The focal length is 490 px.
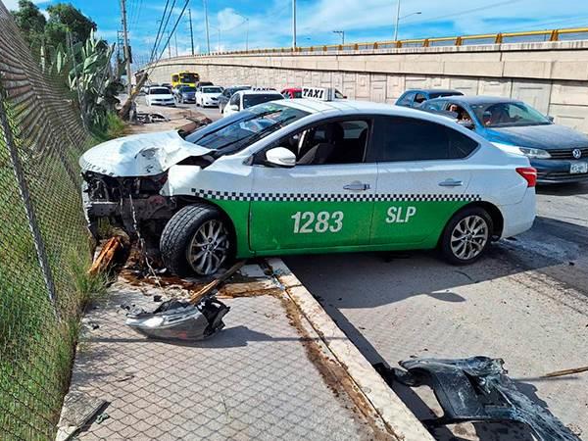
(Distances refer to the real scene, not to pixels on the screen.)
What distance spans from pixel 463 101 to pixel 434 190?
6.11 metres

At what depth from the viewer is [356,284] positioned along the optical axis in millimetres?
5077

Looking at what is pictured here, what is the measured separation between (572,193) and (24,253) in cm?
914

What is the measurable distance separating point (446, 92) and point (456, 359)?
42.9 ft

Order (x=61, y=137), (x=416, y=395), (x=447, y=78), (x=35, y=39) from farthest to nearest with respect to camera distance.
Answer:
(x=447, y=78) → (x=35, y=39) → (x=61, y=137) → (x=416, y=395)

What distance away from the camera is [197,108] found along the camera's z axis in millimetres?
38591

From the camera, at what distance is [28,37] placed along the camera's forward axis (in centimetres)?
1080

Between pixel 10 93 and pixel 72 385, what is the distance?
3031mm

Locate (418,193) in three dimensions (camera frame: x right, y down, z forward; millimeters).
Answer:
(1274, -276, 5057)

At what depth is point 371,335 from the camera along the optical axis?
4.12 meters

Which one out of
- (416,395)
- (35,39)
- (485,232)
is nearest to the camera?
(416,395)

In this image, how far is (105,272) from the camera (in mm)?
4398

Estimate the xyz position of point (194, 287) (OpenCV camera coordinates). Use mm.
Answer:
(-879, 592, 4299)

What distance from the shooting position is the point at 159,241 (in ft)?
15.2

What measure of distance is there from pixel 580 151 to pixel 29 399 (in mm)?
9596

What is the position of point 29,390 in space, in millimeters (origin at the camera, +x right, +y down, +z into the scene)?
(-1470, 946, 2677)

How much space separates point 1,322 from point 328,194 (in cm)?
285

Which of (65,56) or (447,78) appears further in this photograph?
(447,78)

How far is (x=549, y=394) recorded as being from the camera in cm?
345

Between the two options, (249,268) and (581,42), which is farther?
(581,42)

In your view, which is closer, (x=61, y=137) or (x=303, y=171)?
(x=303, y=171)

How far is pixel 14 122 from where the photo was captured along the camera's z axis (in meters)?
4.31

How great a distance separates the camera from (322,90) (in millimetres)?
5934
